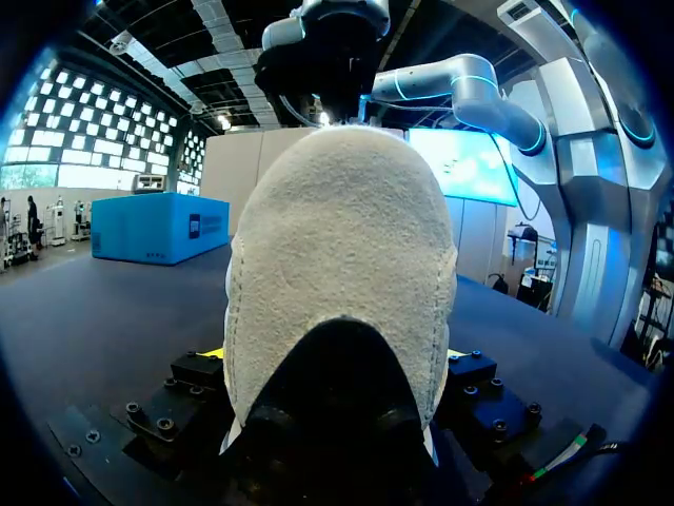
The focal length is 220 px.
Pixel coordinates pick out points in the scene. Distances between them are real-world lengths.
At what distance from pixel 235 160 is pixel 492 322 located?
9.075 feet

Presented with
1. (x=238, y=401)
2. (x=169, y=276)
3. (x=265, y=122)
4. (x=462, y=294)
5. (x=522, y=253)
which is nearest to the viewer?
(x=238, y=401)

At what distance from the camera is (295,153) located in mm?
76

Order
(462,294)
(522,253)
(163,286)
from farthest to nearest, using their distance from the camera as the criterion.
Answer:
(522,253) → (462,294) → (163,286)

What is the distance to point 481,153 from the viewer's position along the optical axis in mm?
1450

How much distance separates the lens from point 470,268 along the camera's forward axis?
2.328 m

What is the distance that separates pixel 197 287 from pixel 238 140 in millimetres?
2629

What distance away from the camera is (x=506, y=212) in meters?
2.309

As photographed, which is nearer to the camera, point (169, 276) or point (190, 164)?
point (169, 276)

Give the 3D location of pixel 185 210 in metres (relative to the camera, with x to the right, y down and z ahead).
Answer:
(-0.311, -0.100, 0.381)

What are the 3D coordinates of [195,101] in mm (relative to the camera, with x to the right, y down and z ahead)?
(-3818, -4265, 4035)

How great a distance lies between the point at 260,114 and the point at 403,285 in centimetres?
614.6

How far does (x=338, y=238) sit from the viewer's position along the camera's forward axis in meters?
0.069

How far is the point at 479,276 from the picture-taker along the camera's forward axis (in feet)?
7.626

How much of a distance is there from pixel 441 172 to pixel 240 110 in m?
5.788

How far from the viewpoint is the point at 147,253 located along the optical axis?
32.8 centimetres

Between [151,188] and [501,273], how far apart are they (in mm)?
5260

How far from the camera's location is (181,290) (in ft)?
0.799

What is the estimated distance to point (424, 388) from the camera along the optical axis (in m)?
0.063

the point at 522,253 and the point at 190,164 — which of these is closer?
the point at 522,253

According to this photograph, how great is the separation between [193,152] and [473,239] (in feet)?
23.328

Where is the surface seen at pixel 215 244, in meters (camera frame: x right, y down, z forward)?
(-0.344, -0.040, 0.572)
